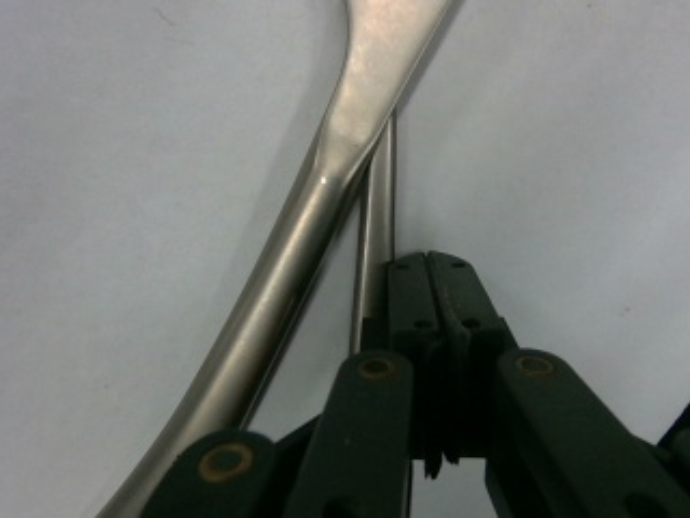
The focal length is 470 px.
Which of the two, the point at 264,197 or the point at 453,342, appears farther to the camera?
the point at 264,197

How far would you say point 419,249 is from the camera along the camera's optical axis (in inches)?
4.10

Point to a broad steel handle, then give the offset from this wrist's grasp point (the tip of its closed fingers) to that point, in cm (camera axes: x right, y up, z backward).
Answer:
(300, 240), offset (-3.0, 1.0, 1.1)

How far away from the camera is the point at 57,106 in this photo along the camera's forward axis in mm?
93

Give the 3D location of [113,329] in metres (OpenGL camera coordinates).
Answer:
(-0.049, -0.015, -0.103)

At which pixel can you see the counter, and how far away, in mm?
[93, 162], 96 mm

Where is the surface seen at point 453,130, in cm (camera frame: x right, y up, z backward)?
(2.4, 2.8, -9.9)

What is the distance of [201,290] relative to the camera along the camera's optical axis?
0.103m

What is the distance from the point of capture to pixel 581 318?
111mm

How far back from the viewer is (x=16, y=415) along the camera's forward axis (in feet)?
0.347

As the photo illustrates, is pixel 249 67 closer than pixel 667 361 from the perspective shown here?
Yes

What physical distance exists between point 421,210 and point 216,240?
0.145 ft

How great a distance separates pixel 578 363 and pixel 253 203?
0.088 meters

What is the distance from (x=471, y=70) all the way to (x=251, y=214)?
55 millimetres

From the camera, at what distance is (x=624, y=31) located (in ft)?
0.316

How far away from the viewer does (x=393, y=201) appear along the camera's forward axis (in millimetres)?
101

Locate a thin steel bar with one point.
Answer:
[378, 216]

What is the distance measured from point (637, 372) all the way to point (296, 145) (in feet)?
0.338

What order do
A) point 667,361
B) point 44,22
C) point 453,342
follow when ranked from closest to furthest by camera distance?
point 453,342 → point 44,22 → point 667,361

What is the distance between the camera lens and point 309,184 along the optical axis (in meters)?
0.099
